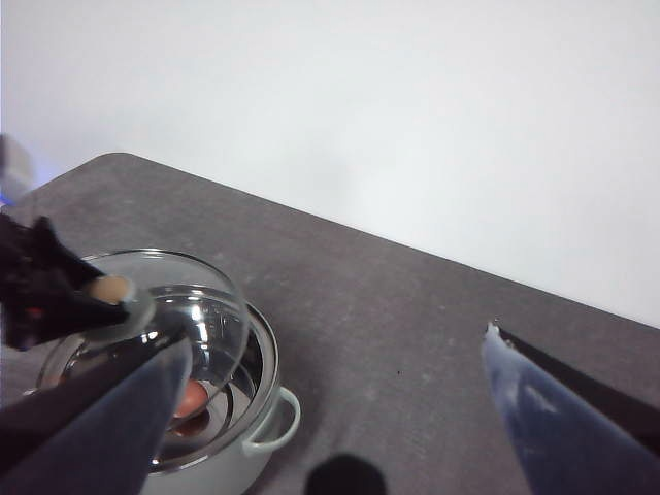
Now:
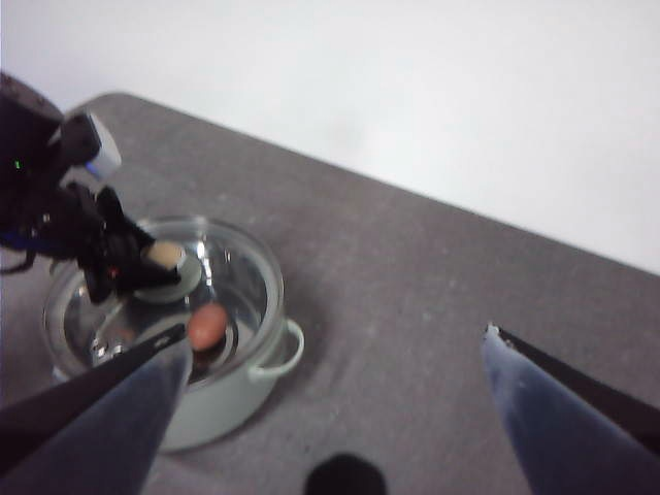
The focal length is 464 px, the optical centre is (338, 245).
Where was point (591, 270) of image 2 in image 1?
[590, 325]
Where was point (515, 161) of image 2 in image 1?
[508, 218]
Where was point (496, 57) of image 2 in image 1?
[485, 120]
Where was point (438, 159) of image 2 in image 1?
[433, 215]
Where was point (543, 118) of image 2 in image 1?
[534, 177]
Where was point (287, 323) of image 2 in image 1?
[283, 390]
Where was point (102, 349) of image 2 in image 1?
hidden
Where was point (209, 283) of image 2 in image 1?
[205, 348]
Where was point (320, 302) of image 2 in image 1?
[317, 364]
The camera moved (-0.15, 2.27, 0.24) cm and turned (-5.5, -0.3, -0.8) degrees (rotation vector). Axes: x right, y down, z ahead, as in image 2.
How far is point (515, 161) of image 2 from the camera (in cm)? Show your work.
In image 1: (508, 218)
Lens distortion: small
Corrected for the turn = (508, 218) rotated by (5.5, 0.3, 0.8) degrees = (513, 175)
Disparity in y = 175 - 161 = 14 px
Pixels from centre = 175 - 245 = -70 px
Depth = (focal length * move down - pixels from centre * move ahead) / disparity = (464 * 2.27 - (-70) * 0.24) / 14 = (1053.28 - (-16.8)) / 14 = 1070.08 / 14 = 76.4 cm
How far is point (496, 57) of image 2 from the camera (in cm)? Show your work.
In image 1: (485, 120)
Lens distortion: small
Corrected for the turn = (485, 120) rotated by (5.5, 0.3, 0.8) degrees = (494, 73)
Disparity in y = 73 - 57 = 16 px
Pixels from centre = 73 - 245 = -172 px
Depth = (focal length * move down - pixels from centre * move ahead) / disparity = (464 * 2.27 - (-172) * 0.24) / 16 = (1053.28 - (-41.28)) / 16 = 1094.56 / 16 = 68.4 cm
